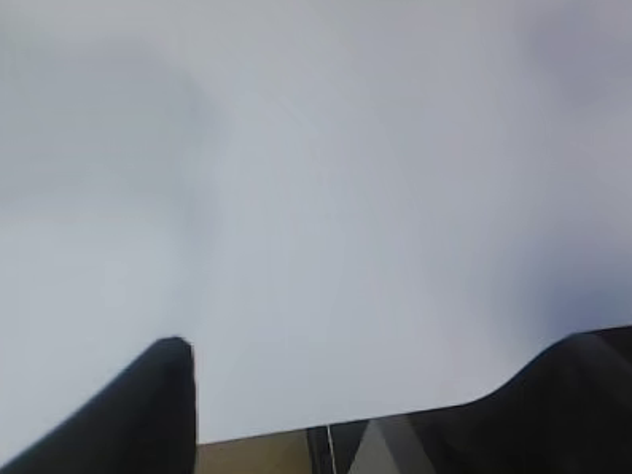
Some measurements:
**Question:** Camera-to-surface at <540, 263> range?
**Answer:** approximately 35.5 centimetres

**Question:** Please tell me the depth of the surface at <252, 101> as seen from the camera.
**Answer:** approximately 34.6 centimetres

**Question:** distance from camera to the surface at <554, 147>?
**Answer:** approximately 35.2 centimetres

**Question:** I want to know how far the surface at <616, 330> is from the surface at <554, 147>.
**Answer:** approximately 9.4 centimetres

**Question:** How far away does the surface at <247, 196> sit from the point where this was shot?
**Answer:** approximately 34.8 centimetres

